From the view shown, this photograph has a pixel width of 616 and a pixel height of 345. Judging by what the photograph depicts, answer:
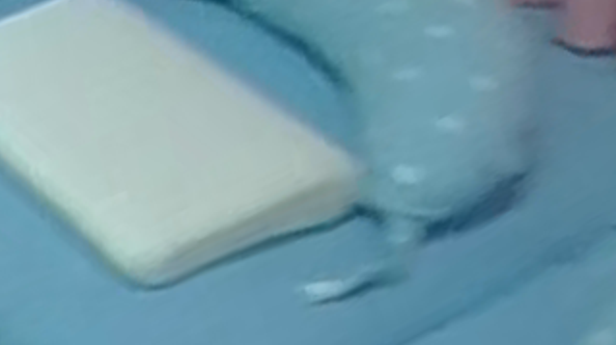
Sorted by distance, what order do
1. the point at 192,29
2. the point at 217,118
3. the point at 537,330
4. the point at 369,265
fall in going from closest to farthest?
the point at 537,330 < the point at 369,265 < the point at 217,118 < the point at 192,29

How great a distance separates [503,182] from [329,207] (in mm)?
189

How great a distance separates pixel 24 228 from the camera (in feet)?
4.14

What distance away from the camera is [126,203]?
1.43m

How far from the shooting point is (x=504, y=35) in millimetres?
1468

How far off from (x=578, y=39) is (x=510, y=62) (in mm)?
455

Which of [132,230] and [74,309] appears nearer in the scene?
[74,309]

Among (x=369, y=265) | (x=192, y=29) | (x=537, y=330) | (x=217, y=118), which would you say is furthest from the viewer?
(x=192, y=29)

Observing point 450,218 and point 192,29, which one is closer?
point 450,218

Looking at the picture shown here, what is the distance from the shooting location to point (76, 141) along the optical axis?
154.2 centimetres

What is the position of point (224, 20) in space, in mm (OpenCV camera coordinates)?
(-104, -192, 1778)

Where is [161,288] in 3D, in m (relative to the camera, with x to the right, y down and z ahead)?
(-0.130, 0.103, 1.252)

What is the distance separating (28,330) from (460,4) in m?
0.60

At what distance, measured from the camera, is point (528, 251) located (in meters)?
1.41

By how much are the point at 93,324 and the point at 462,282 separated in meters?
0.35

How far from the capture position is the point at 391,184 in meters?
1.37

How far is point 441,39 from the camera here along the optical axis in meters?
1.41

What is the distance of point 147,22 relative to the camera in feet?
5.85

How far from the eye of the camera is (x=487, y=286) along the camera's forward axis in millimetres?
1309

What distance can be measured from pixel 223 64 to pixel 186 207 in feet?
1.10

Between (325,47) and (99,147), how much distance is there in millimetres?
310

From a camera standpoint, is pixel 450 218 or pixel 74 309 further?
pixel 450 218

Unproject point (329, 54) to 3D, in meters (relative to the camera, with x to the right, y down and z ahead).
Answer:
(0.024, -0.137, 1.650)
